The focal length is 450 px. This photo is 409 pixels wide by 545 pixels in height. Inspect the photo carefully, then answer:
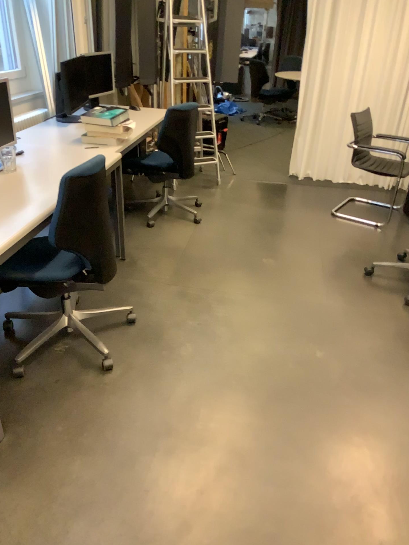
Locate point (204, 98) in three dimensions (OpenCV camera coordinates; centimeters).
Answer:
(0, -169, 440)

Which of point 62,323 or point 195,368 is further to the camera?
point 62,323

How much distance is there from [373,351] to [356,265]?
3.18 feet

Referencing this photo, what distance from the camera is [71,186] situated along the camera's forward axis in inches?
70.4

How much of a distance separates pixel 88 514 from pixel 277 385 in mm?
961

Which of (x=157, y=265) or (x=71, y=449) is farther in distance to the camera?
(x=157, y=265)

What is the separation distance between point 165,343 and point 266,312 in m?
0.64

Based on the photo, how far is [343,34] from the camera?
4231 millimetres

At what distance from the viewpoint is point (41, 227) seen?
6.33ft

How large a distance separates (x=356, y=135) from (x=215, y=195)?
1411mm

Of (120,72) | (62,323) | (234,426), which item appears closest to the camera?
(234,426)

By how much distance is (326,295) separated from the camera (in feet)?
9.24

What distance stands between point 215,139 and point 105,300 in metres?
2.88

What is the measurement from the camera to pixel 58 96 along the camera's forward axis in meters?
3.95

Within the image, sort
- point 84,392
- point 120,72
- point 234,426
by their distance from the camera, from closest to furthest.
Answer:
1. point 234,426
2. point 84,392
3. point 120,72

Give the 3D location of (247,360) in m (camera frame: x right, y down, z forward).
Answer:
(0.21, 0.43, 2.24)

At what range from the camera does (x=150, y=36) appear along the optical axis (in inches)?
160

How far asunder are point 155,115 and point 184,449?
266 centimetres

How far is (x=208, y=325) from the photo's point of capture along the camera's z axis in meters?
2.48

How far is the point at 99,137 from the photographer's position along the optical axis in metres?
2.97

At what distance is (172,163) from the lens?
353cm

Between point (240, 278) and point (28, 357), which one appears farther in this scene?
point (240, 278)

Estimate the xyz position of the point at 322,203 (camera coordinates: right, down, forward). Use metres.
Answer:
(1.11, -0.65, 4.27)
